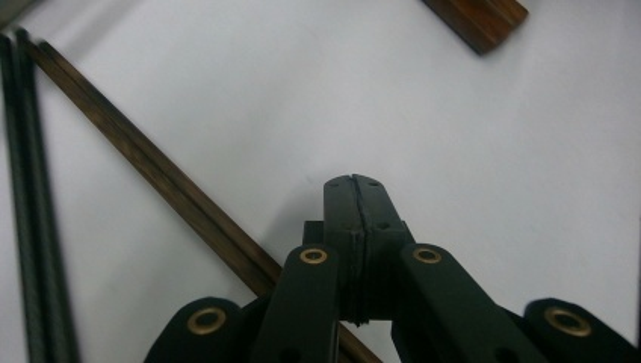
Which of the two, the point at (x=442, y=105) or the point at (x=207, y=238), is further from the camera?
The point at (x=442, y=105) is further away.

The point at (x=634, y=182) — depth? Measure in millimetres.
It's 142 mm away.

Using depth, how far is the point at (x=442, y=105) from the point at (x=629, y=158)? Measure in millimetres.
I get 88 mm.

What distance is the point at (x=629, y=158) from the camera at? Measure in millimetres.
Looks like 146 mm.

